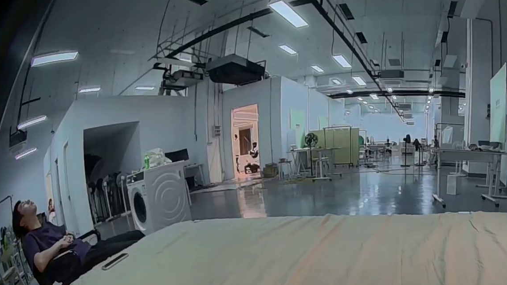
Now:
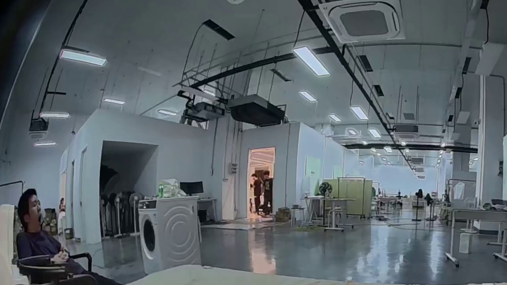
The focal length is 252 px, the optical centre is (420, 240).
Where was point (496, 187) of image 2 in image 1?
[484, 129]
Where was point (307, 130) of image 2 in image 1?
[289, 83]
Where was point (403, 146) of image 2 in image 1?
[390, 93]
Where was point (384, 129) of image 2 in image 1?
[369, 76]
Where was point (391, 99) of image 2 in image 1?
[374, 46]
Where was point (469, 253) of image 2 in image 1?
[457, 195]
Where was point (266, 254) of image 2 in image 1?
[256, 210]
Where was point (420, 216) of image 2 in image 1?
[409, 162]
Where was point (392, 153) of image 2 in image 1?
[378, 100]
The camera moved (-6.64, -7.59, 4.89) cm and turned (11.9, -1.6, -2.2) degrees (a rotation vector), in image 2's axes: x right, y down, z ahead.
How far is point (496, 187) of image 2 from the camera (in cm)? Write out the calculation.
In image 1: (484, 129)
Lens distortion: too large to triangulate
Estimated depth: about 574.3 cm
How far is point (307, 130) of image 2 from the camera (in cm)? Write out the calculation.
In image 1: (289, 83)
Lens distortion: too large to triangulate
Estimated depth: about 653.8 cm
